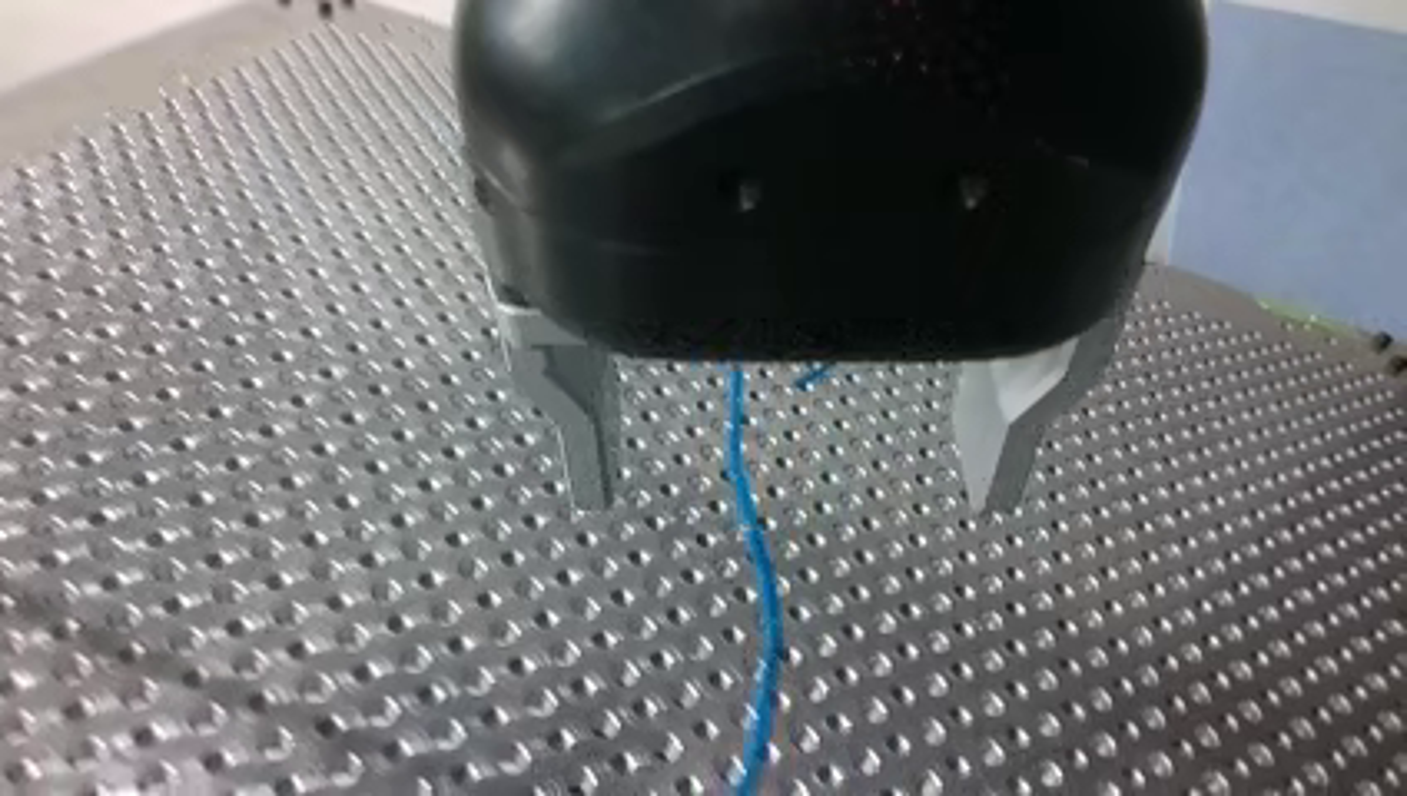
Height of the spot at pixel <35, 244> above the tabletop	0.000 metres
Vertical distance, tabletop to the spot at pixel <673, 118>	0.231 metres
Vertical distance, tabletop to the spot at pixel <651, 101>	0.232 metres
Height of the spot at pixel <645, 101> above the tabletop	0.232 metres
